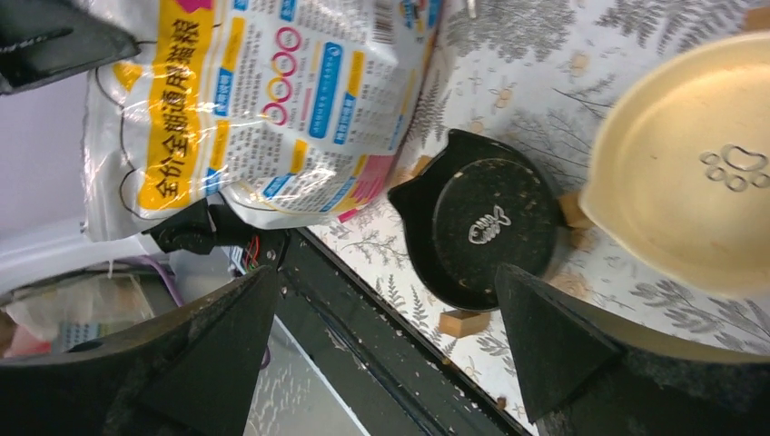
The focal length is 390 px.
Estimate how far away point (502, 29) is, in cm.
33.6
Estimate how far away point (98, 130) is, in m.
0.288
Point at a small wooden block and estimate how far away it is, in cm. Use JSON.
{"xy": [460, 322], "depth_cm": 30.1}
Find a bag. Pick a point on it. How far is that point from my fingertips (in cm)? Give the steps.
Where the fingertips would meet: at (386, 271), depth ≈ 14.9 cm
Bag: at (255, 109), depth ≈ 28.1 cm
Ahead = object depth - fingertip depth = 28.1 - 14.9 = 13.2 cm
Right of the fingertips ≈ -9.5 cm
Down from the fingertips ≈ -10.0 cm
Straight-line distance = √(ahead² + right² + down²) = √(13.2² + (-9.5)² + (-10.0)²) = 19.1 cm
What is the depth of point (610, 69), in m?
0.278
